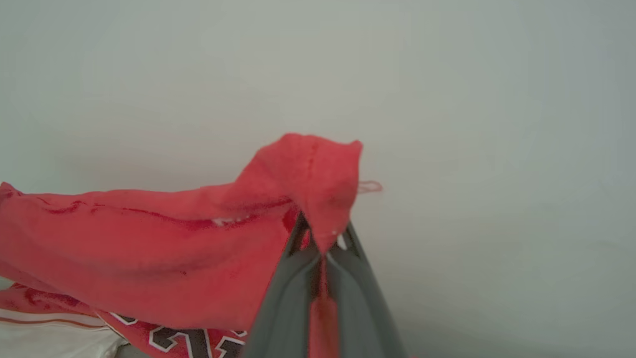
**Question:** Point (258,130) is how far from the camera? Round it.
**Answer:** Its depth is about 0.26 metres.

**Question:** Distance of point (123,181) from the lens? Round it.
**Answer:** Looks like 0.34 metres.

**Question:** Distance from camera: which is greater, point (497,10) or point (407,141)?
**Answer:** Looks like point (407,141).

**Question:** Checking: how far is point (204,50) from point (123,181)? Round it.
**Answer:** Around 0.20 metres.

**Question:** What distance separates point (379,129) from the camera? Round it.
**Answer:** Approximately 0.23 metres.

